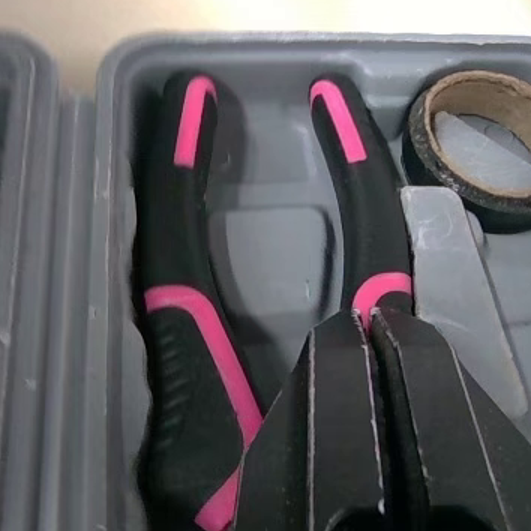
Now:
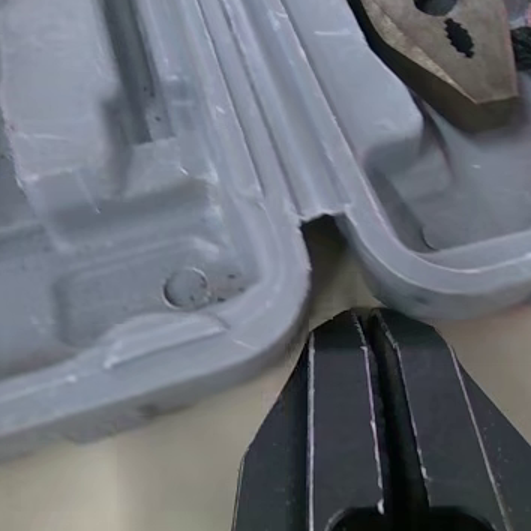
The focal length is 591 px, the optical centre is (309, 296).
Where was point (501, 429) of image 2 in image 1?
on the gripper
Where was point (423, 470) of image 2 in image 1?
on the gripper
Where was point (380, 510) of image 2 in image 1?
on the gripper
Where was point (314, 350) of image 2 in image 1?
on the gripper
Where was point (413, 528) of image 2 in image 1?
on the gripper
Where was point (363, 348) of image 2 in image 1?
on the gripper
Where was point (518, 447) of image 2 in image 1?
on the gripper
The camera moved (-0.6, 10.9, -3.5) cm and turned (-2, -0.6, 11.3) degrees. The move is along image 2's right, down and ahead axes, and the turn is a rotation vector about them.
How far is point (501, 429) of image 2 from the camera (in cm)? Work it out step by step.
Same point in image 1: it moves with the camera, so can't triangulate
Estimated depth ≈ 6.6 cm
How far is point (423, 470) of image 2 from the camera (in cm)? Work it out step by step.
Same point in image 1: it moves with the camera, so can't triangulate
Estimated depth ≈ 6.0 cm
